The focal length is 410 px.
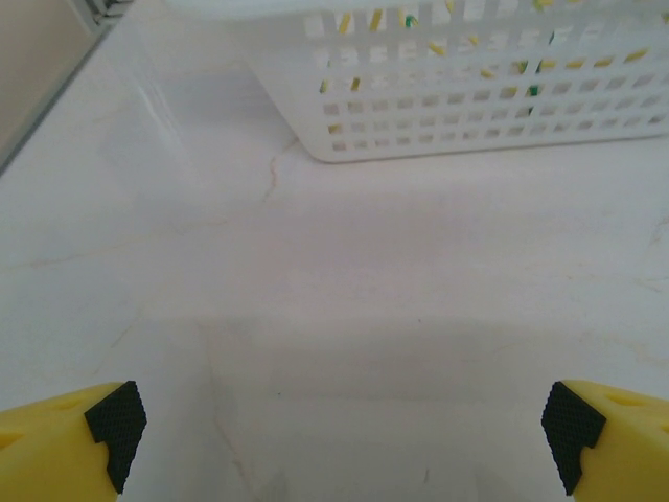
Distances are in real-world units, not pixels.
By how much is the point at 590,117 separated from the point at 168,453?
22.7 centimetres

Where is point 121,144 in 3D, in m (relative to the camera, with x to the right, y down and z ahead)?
(-0.136, -0.067, 0.260)

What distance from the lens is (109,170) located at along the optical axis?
24.7 cm

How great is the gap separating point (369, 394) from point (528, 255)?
90 mm

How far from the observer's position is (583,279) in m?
0.166

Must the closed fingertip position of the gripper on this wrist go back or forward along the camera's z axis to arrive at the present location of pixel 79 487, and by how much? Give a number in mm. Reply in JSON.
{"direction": "back", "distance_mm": 19}

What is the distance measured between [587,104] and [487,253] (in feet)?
0.257

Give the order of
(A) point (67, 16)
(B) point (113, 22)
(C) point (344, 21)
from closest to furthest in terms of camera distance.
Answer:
(C) point (344, 21)
(B) point (113, 22)
(A) point (67, 16)

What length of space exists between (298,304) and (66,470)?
11.1cm

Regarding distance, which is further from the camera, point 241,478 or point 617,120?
point 617,120

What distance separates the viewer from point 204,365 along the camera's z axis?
0.546 feet

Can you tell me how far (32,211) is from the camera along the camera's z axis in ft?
0.771

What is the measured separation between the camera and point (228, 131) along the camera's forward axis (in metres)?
0.252

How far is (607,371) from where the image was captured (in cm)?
14.4

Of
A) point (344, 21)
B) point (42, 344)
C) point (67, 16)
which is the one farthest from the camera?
point (67, 16)

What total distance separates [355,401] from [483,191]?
116 mm

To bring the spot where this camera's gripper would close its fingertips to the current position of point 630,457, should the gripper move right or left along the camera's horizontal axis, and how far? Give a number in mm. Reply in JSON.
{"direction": "right", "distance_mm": 47}

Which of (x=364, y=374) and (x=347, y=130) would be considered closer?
(x=364, y=374)

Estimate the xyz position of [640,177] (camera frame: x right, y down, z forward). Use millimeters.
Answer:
(144, -34, 192)

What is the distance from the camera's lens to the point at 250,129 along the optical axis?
0.251 meters

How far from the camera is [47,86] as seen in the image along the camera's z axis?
14.24 inches

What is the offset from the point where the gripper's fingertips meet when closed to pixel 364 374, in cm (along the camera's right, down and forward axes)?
(0.9, 1.2, 6.2)

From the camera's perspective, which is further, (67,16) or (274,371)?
(67,16)

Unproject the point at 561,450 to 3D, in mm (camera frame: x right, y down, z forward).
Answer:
(49, 43, 87)

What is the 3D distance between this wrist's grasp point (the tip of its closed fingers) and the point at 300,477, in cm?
6.3

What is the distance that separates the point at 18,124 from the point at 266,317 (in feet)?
0.986

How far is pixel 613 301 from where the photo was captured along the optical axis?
159 millimetres
